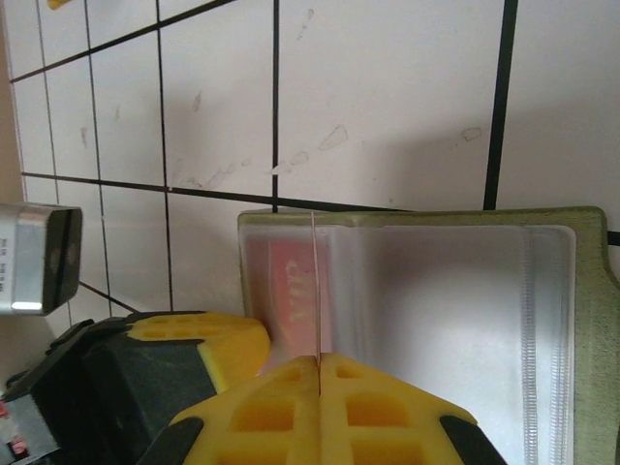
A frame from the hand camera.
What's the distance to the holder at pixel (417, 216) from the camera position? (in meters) Estimated at 0.141 m.
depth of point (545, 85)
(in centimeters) It's about 11.3 cm away.
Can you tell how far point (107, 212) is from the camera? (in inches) 12.3 in or so.
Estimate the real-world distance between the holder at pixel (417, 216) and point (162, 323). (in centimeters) About 13.1 cm.
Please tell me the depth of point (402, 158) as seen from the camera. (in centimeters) Its depth is about 14.5 cm.
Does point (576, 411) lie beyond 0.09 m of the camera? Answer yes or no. Yes
